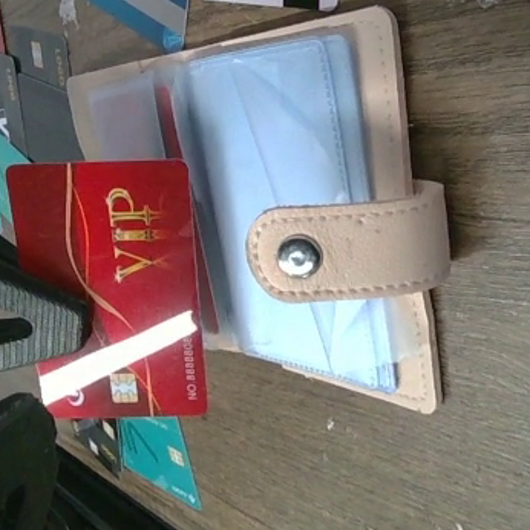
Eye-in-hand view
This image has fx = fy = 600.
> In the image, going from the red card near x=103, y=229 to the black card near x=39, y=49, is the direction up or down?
up
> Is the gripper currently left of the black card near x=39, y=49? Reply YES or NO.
NO
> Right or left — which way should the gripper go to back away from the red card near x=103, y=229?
right
